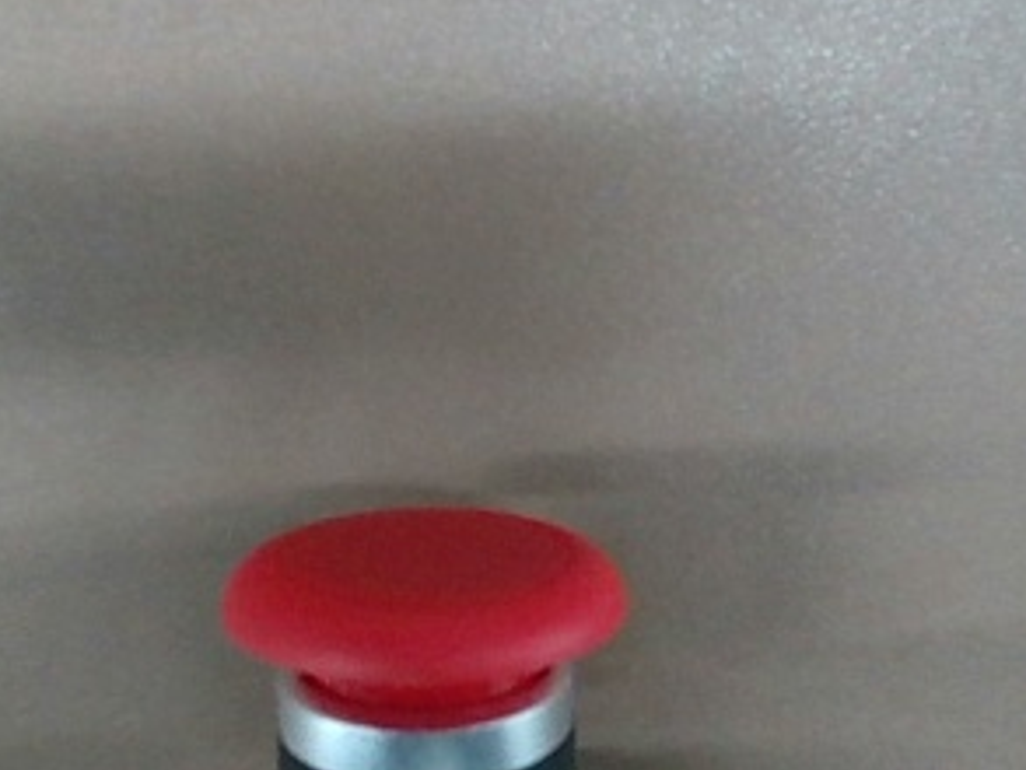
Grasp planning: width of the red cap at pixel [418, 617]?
3.7 cm

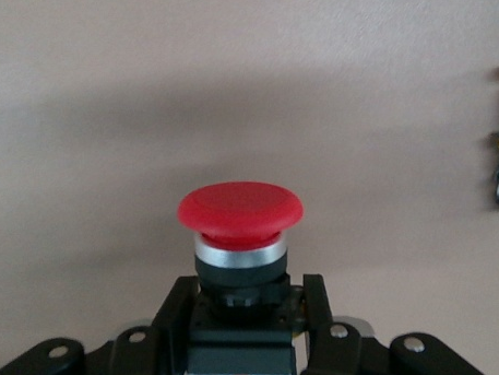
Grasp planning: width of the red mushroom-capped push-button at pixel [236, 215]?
3.7 cm

